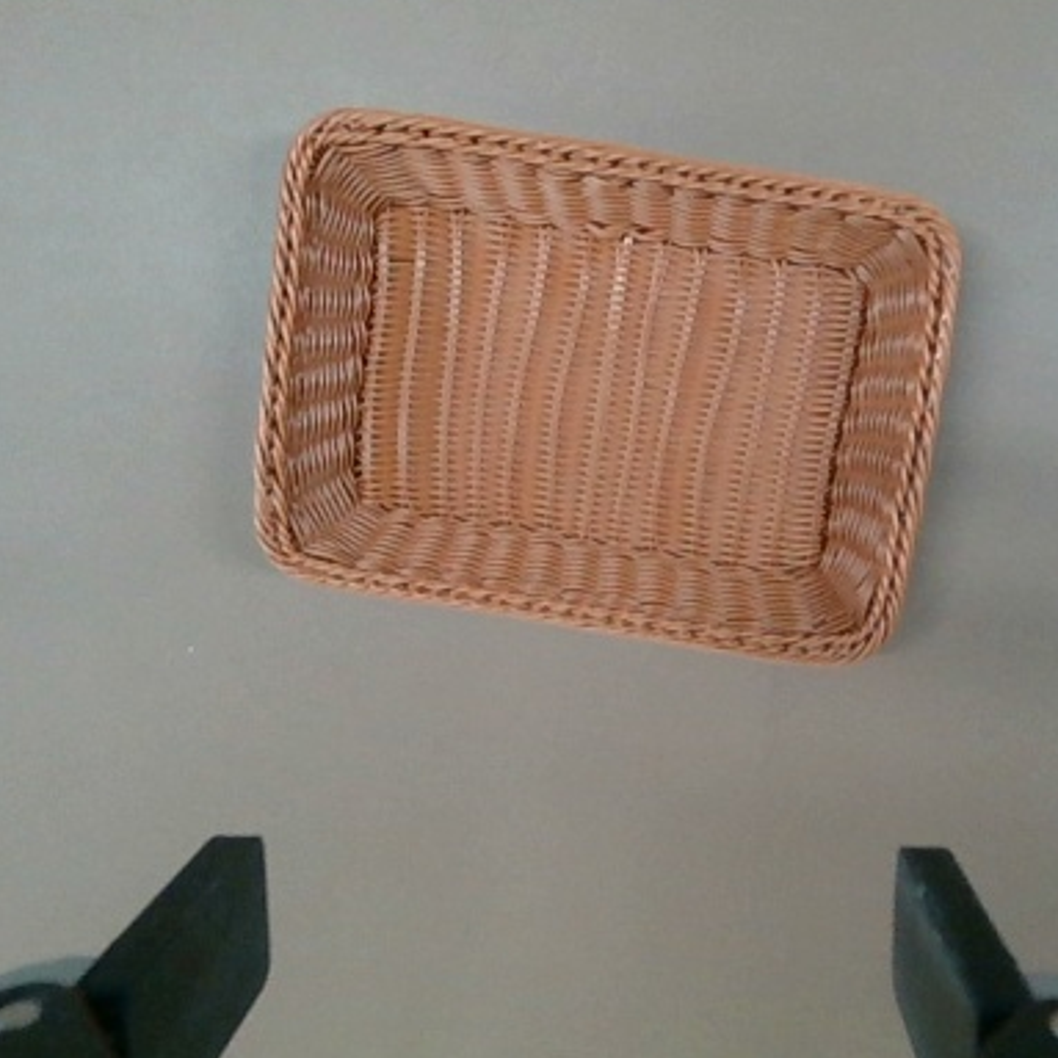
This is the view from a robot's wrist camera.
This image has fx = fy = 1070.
will need to grip the brown basket, how wide is it
[A] 37.1cm
[B] 24.2cm
B

The brown basket, length end to end?
[A] 55.4cm
[B] 13.3cm
[C] 21.4cm
[D] 34.4cm
D

what is distance of the brown basket to the camera
[A] 123.0cm
[B] 29.8cm
[C] 14.7cm
[D] 60.6cm
D

